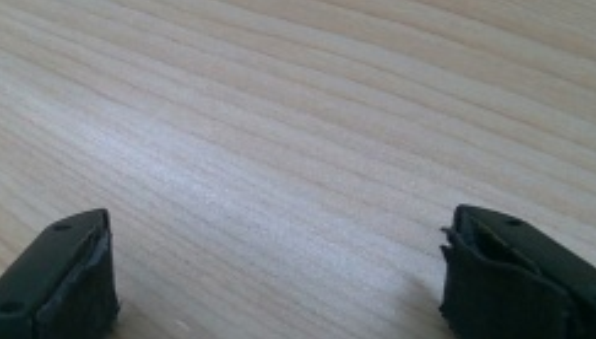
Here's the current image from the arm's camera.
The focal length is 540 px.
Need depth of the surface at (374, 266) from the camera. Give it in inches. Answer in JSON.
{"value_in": 4.4}
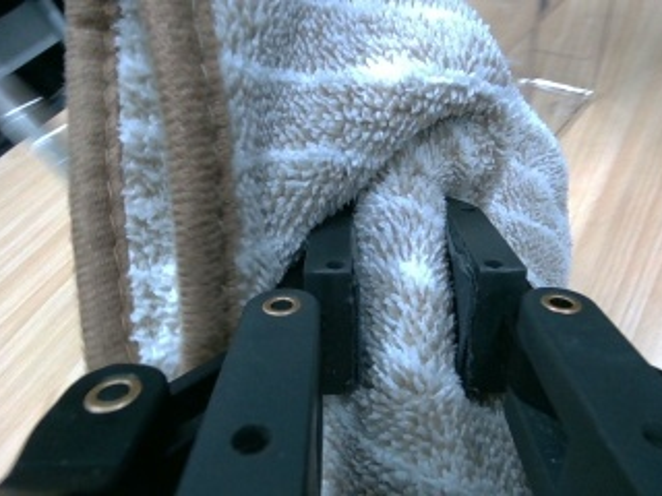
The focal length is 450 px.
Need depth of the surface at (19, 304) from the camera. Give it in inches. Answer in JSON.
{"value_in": 10.7}
